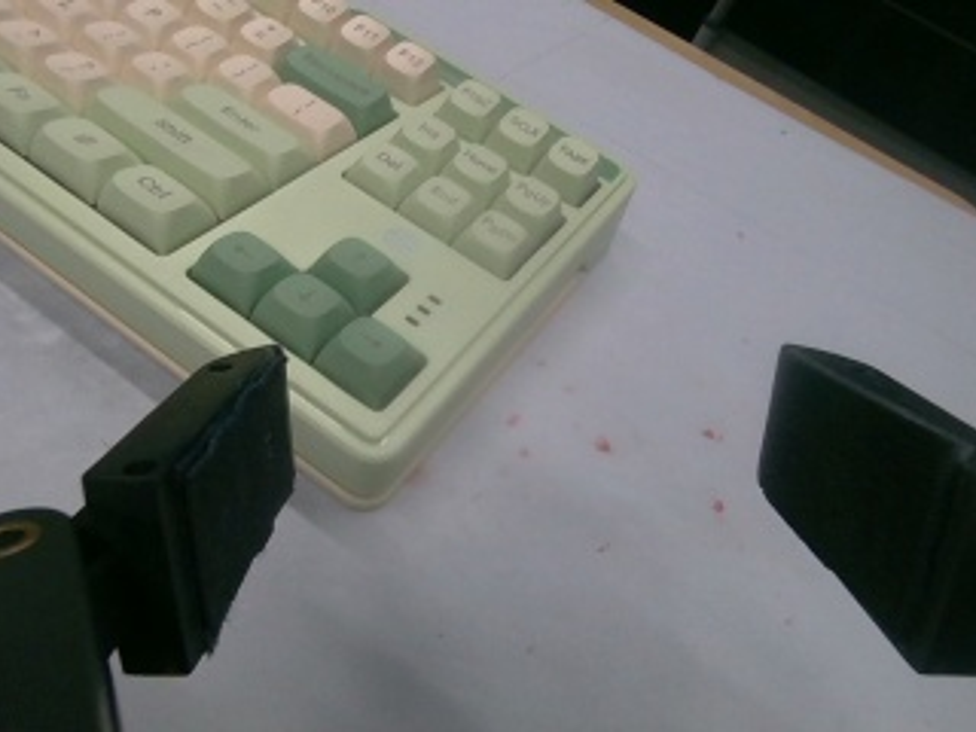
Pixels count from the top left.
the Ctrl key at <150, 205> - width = 2.2 cm.
